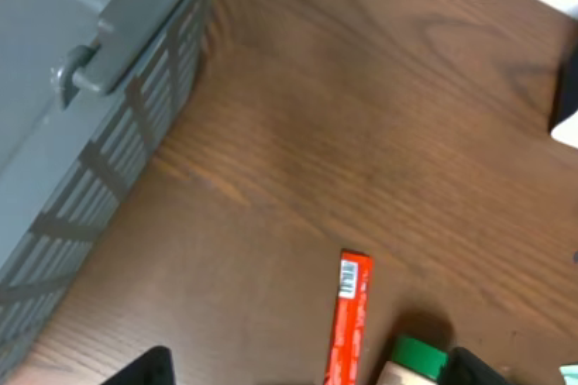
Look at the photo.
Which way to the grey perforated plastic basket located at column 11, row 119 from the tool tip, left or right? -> left
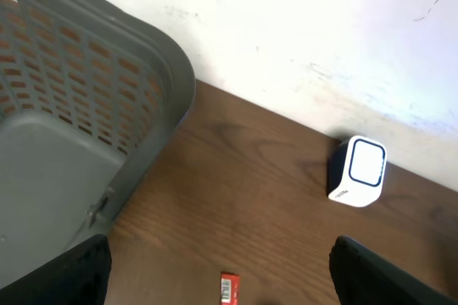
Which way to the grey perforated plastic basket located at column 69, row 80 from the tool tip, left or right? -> left
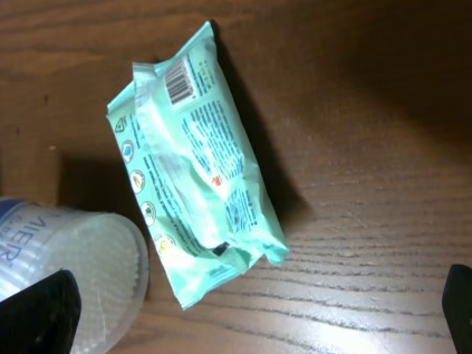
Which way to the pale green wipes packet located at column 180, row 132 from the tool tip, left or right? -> left
